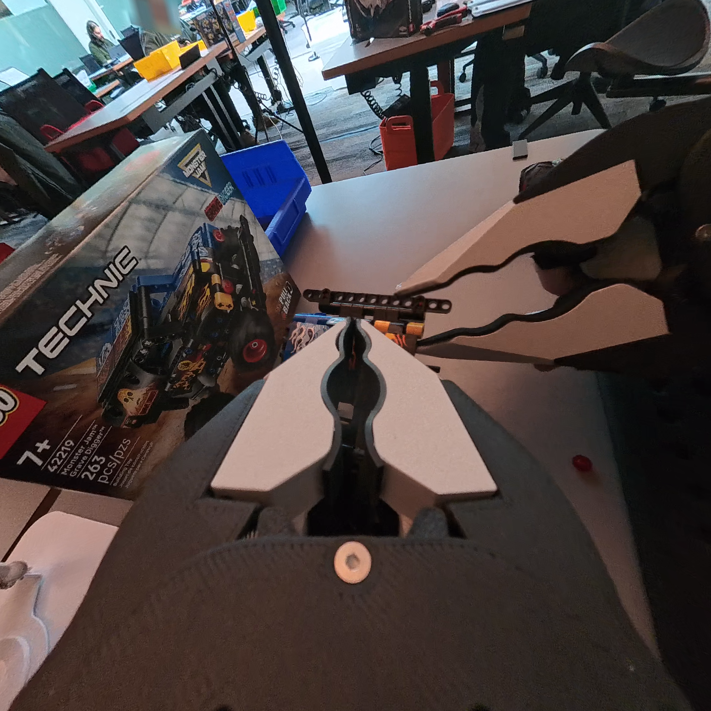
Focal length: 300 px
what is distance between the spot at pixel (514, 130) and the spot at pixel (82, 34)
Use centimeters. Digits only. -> 586.9
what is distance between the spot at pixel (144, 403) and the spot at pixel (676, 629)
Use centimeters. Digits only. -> 31.6
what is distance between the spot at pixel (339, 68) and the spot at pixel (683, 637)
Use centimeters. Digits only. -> 166.8
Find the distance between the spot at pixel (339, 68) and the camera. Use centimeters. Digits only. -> 118.9
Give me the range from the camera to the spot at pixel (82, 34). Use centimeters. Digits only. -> 396.6
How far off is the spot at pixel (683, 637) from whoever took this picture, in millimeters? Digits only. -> 142
